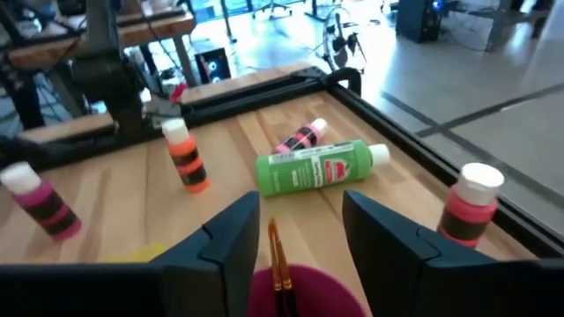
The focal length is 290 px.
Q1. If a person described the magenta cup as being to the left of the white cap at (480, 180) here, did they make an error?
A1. no

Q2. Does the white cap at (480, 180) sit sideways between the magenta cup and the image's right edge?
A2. yes

